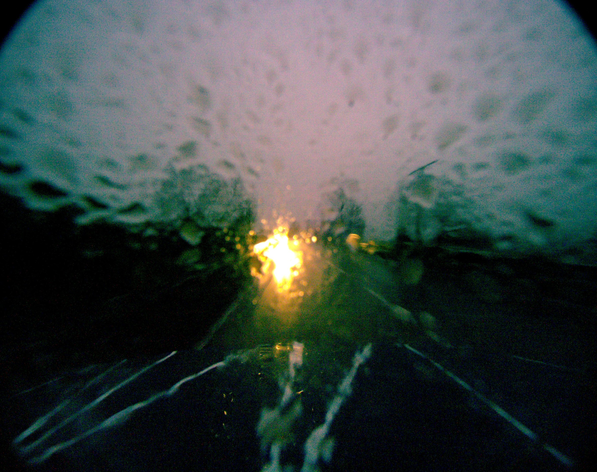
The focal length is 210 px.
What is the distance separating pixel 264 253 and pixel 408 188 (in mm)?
14505

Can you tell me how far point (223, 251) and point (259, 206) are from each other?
8755 millimetres

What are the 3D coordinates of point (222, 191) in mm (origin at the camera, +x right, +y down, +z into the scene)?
(-11027, -6715, 30096)

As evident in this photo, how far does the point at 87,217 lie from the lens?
9227 mm

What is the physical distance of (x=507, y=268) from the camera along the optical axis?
5.89 m

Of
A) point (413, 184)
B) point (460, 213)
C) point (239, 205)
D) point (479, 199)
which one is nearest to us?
point (413, 184)

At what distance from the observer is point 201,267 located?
697 inches

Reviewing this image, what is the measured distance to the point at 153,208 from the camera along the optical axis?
27.8 m

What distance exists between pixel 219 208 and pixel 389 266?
1269 inches

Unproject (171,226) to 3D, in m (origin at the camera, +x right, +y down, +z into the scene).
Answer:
(-16.61, -1.55, 27.24)

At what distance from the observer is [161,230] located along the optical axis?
26863 mm

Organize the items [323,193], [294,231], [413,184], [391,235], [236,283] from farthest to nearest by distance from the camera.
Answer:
[294,231] > [323,193] > [391,235] > [413,184] > [236,283]

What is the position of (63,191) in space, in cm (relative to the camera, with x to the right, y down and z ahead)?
(-4976, -977, 4416)

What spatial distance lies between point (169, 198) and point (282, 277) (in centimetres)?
2925

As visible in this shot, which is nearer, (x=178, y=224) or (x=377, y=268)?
(x=377, y=268)

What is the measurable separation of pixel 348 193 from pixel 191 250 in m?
50.2

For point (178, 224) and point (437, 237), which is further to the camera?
point (437, 237)

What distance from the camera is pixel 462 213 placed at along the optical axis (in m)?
35.2

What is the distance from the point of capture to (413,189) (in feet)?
59.3

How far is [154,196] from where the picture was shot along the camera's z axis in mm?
27423

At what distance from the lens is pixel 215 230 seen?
29931mm

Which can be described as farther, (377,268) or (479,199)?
(479,199)

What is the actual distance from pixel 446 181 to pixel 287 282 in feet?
125
